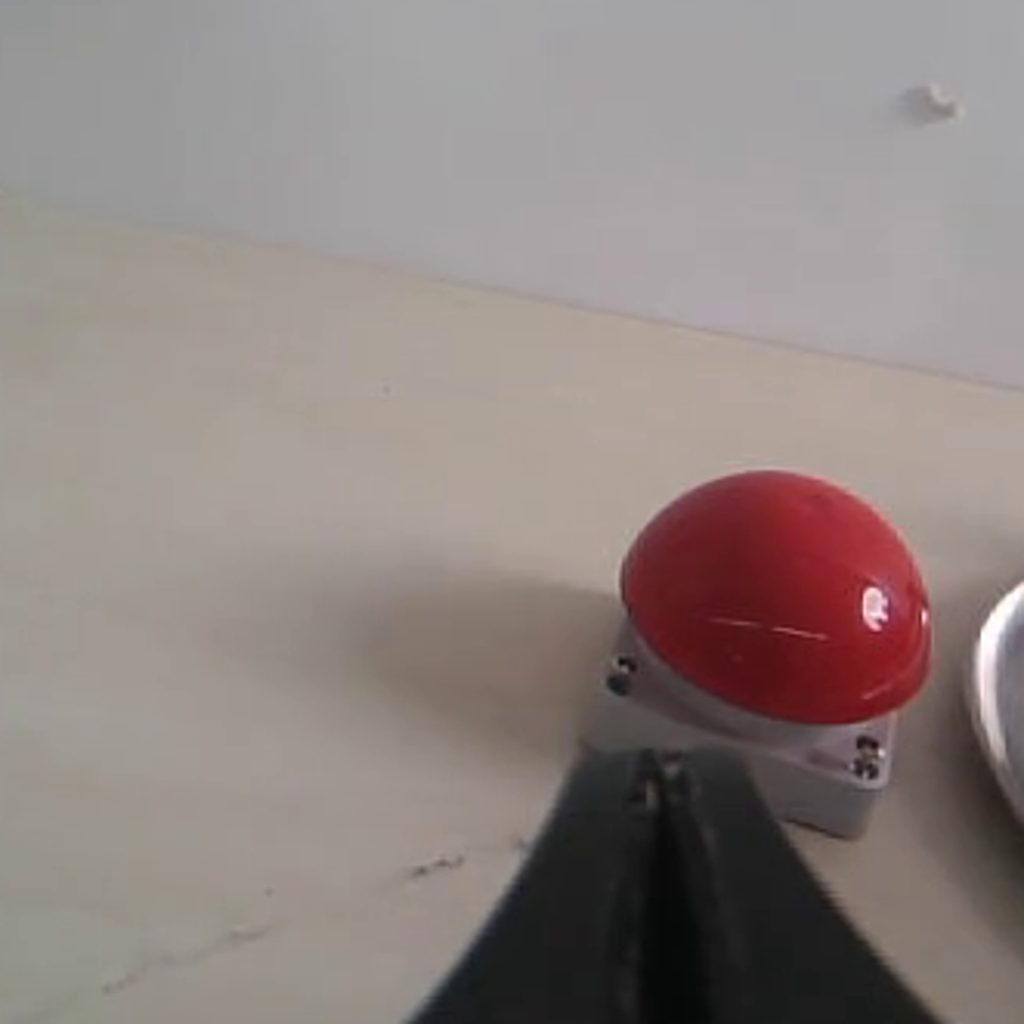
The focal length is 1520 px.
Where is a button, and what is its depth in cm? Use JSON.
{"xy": [771, 601], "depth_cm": 35.9}
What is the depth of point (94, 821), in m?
0.363
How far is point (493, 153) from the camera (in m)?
0.640
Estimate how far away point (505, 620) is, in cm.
46.8
